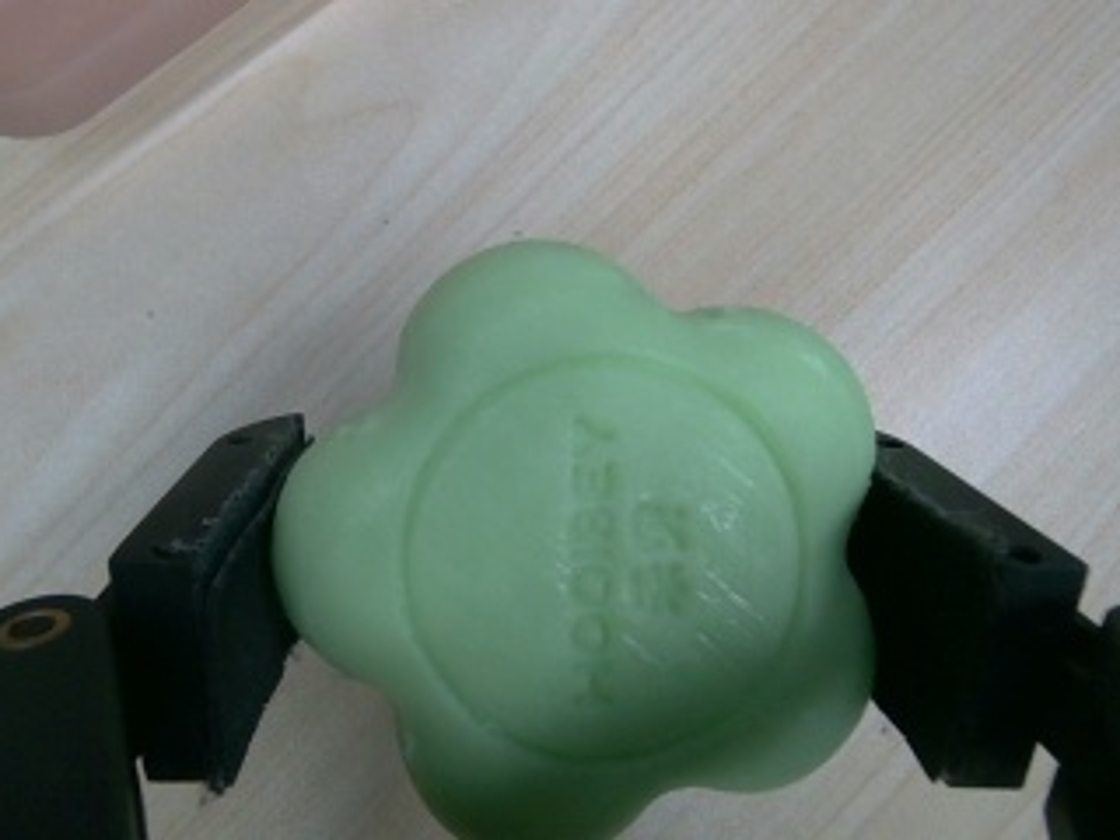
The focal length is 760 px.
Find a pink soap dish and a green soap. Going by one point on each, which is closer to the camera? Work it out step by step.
Pink soap dish: at (26, 61), depth ~ 12.6 cm
Green soap: at (561, 533), depth ~ 7.0 cm
Comparison: 7.0 < 12.6
Closer: green soap
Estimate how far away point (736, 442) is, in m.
0.07
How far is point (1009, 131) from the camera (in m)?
0.15
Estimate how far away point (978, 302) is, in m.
0.15
